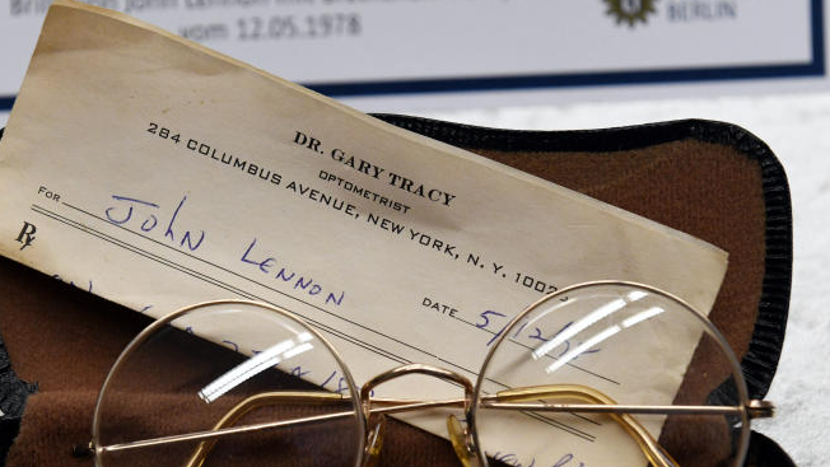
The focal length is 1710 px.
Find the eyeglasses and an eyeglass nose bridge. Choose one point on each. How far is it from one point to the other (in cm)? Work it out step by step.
Eyeglasses: at (502, 424), depth ≈ 31.6 cm
Eyeglass nose bridge: at (452, 423), depth ≈ 31.6 cm
Offset in the image plane ≈ 0.9 cm
Depth offset = 31.6 − 31.6 = 0.0 cm
Straight-line distance = √(offset in the image plane² + depth offset²) = √(0.9² + 0.0²) = 0.9 cm
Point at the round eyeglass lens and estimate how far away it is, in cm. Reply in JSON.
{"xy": [615, 407], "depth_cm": 30.9}
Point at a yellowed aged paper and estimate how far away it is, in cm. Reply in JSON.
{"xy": [298, 215], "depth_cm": 32.4}
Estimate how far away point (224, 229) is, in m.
0.32
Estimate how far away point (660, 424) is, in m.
0.31
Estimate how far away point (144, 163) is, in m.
0.33
